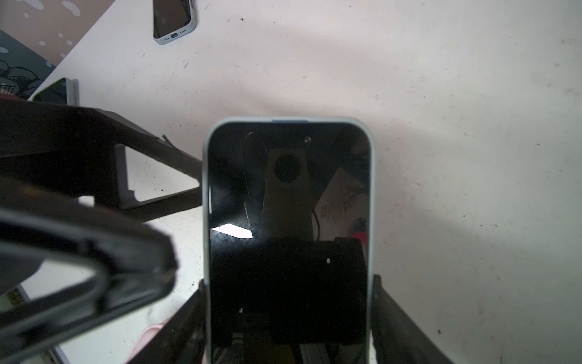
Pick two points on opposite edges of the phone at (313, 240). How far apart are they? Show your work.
Actual size: about 7.3 cm
Edges: (204, 240), (372, 240)
Size in the image = 372 - 204 = 168 px
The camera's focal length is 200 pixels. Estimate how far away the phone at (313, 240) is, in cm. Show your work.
Distance from the camera = focal length * actual size / size in the image = 200 * 7.3 / 168 = 8.7 cm
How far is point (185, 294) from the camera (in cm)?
20.6
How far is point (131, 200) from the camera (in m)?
0.13
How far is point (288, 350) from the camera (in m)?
0.09
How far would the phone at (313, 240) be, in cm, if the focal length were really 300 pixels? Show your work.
Distance from the camera = focal length * actual size / size in the image = 300 * 7.3 / 168 = 13.0 cm
